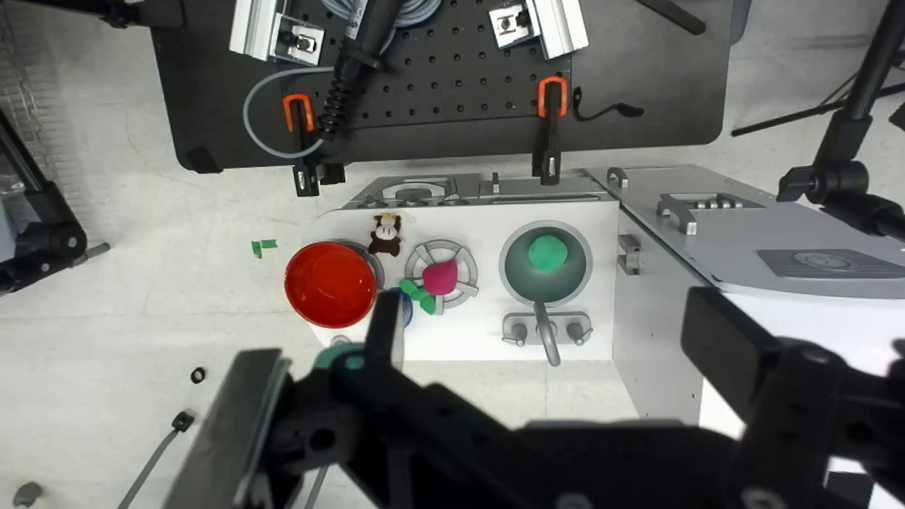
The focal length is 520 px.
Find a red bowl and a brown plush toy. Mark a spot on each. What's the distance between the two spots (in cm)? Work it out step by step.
Red bowl: at (331, 285), depth ≈ 94.2 cm
Brown plush toy: at (384, 235), depth ≈ 89.6 cm
Offset across the image ≈ 13.6 cm
Depth offset = 94.2 − 89.6 = 4.6 cm
Total distance = √(offset across the image² + depth offset²) = √(13.6² + 4.6²) = 14.4 cm
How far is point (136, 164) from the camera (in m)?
1.421
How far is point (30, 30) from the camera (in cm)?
131.5
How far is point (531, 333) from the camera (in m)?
0.946
